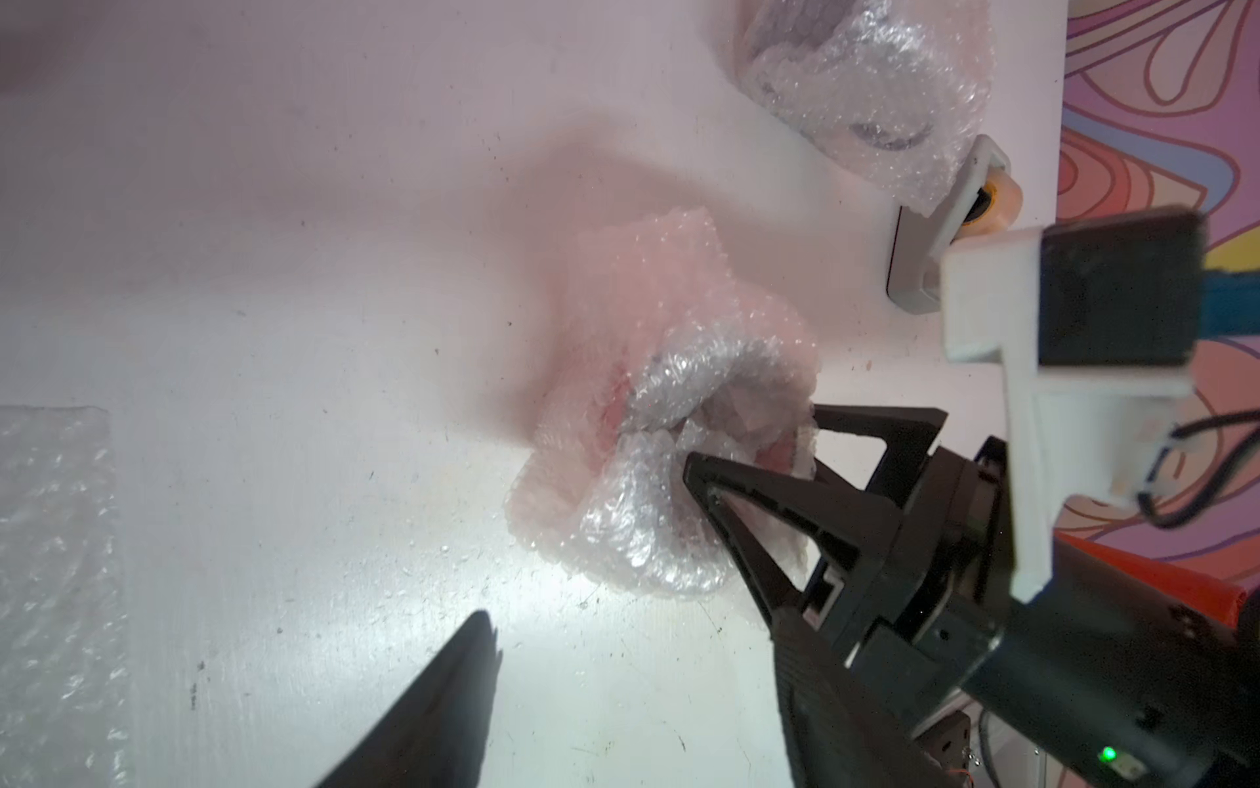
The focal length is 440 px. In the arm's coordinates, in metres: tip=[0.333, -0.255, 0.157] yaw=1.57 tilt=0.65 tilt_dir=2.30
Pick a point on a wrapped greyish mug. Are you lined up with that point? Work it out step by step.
Wrapped greyish mug: pixel (867, 83)
Where the gripper would land, going straight down: (491, 483)
Error right in the image ≈ 0.172 m
Error up in the image ≈ 0.185 m
Image right, in the arm's axes = (cos(yaw), sin(yaw)) = (cos(1.57), sin(1.57)) = (0.001, 1.000)
Image up, in the arm's axes = (-sin(yaw), cos(yaw)) = (-1.000, 0.001)
Move = error right * image right + error up * image up = 0.172 * (0.001, 1.000) + 0.185 * (-1.000, 0.001) = (-0.185, 0.172) m
Target = tip + move = (0.333, -0.255) + (-0.185, 0.172) = (0.148, -0.083) m
Length of the move = sqrt((-0.185)^2 + 0.172^2) = 0.253 m
Lined up (within 0.02 m)? 0.253 >= 0.02, so no
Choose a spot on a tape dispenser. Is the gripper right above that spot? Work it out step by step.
Tape dispenser: pixel (915, 272)
Where the gripper would land, going straight down: (491, 483)
Error right in the image ≈ 0.308 m
Error up in the image ≈ 0.117 m
Image right, in the arm's axes = (cos(yaw), sin(yaw)) = (cos(1.57), sin(1.57)) = (0.001, 1.000)
Image up, in the arm's axes = (-sin(yaw), cos(yaw)) = (-1.000, 0.001)
Move = error right * image right + error up * image up = 0.308 * (0.001, 1.000) + 0.117 * (-1.000, 0.001) = (-0.117, 0.308) m
Target = tip + move = (0.333, -0.255) + (-0.117, 0.308) = (0.216, 0.053) m
Length of the move = sqrt((-0.117)^2 + 0.308^2) = 0.329 m
Lined up (within 0.02 m)? 0.329 >= 0.02, so no
